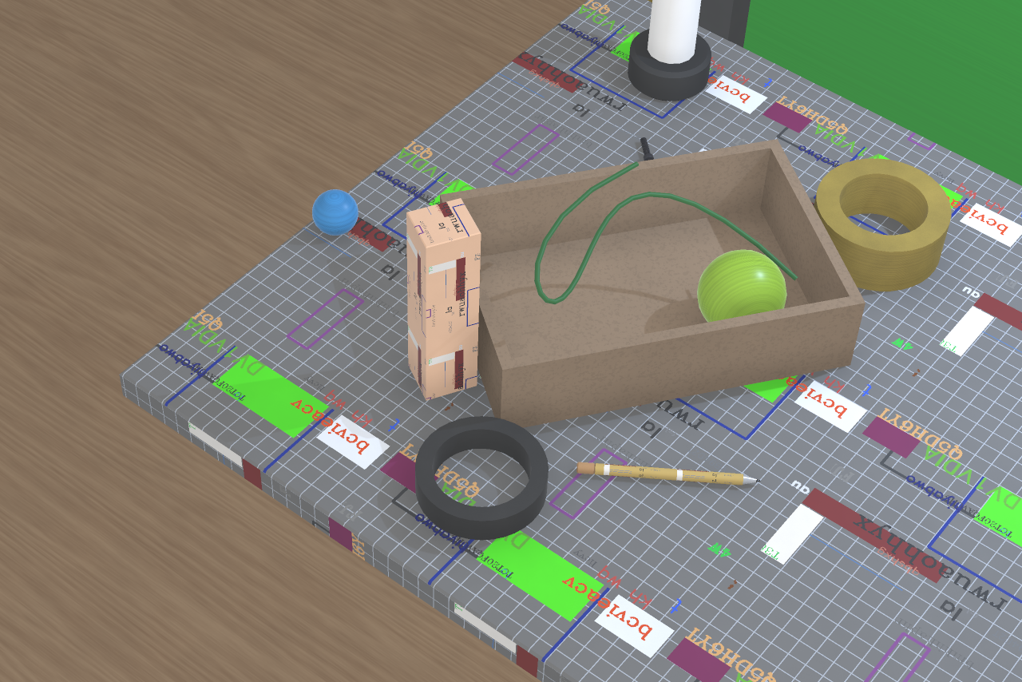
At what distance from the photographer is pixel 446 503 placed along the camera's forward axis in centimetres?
146.6

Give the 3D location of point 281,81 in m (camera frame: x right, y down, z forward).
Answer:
(-0.374, -0.424, 3.167)

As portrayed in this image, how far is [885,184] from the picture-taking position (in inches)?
66.95

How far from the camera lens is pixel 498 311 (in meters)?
1.630

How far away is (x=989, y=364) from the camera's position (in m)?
1.610

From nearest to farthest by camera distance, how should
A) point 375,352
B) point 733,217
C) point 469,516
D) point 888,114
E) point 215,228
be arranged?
point 469,516, point 375,352, point 733,217, point 888,114, point 215,228

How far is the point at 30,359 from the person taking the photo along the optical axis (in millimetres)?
2746

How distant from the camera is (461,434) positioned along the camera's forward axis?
151.5 centimetres

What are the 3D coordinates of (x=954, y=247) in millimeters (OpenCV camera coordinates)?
(389, -82, 1702)

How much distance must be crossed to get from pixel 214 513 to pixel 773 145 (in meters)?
1.164

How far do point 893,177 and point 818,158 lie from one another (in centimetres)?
10.1

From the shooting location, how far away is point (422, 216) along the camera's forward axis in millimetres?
1457

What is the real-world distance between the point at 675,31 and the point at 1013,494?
53.6 centimetres

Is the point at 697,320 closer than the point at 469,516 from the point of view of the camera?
No

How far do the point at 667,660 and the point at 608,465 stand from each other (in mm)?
176

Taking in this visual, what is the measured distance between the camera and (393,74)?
3186mm

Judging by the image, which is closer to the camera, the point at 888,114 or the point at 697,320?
the point at 697,320
